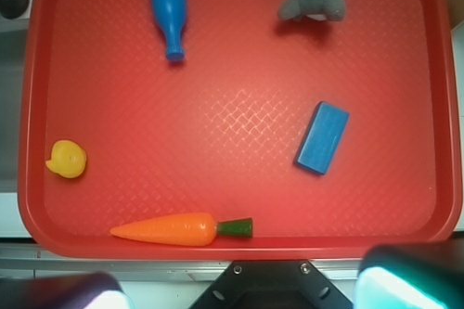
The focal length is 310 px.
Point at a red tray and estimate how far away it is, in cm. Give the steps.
Pixel: (237, 142)
Opposite edges: (22, 107), (456, 107)
Apparent span = 456 - 22 = 434 px
Physical span ≈ 39.0 cm
Distance from the camera = focal length * physical span / apparent span = 310 * 39.0 / 434 = 27.9 cm
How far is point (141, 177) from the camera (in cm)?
27.0
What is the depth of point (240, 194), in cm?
27.1
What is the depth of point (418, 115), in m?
0.277
